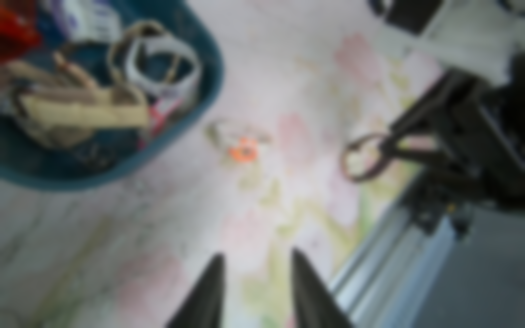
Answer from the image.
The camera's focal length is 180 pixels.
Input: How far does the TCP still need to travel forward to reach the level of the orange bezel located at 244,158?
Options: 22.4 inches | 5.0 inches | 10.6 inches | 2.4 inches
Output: 5.0 inches
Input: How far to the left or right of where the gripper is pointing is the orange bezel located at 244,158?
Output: 0.6 inches to the left.
